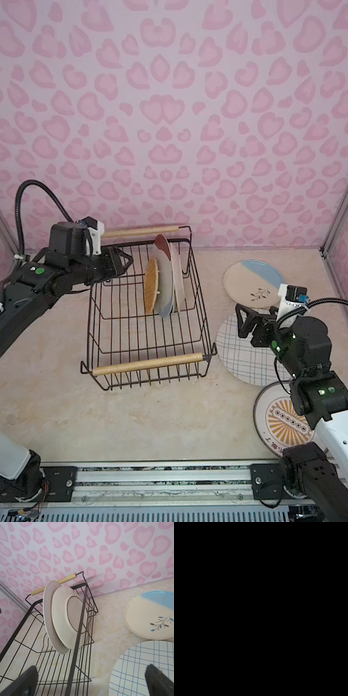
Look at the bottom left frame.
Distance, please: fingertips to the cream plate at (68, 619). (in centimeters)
25.8
